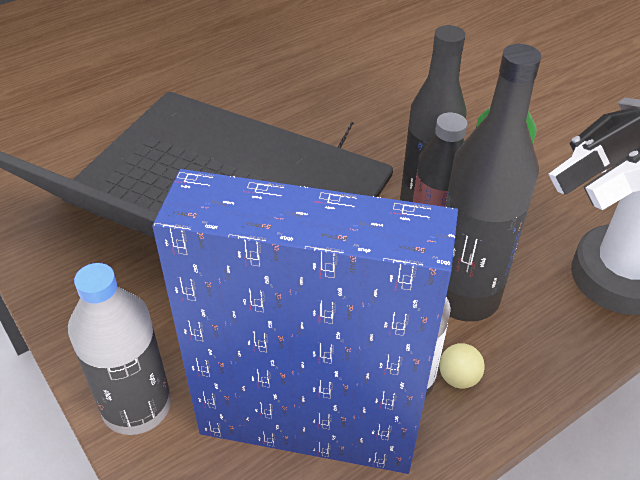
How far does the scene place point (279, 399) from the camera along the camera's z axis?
0.625m

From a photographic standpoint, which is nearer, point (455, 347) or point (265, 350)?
point (265, 350)

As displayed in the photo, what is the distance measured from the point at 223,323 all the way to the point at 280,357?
5.3cm

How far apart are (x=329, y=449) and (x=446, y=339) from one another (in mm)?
181

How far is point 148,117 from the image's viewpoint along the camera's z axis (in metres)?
0.999

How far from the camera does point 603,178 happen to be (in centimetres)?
38.2

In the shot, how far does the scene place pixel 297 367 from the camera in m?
0.584

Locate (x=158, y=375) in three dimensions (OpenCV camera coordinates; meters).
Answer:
(-0.143, 0.120, 0.672)

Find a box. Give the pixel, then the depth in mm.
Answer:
(305, 313), 531 mm

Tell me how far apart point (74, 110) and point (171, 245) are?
60.0 cm

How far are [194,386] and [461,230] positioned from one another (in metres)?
0.280

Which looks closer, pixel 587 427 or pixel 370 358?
pixel 370 358

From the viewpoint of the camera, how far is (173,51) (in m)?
1.125

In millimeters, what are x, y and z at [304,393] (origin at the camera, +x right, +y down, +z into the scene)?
(-13, 124, 610)

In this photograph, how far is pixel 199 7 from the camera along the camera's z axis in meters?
1.209

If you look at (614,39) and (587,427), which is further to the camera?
(587,427)

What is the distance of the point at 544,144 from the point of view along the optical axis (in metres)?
0.986

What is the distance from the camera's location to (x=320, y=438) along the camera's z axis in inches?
25.98
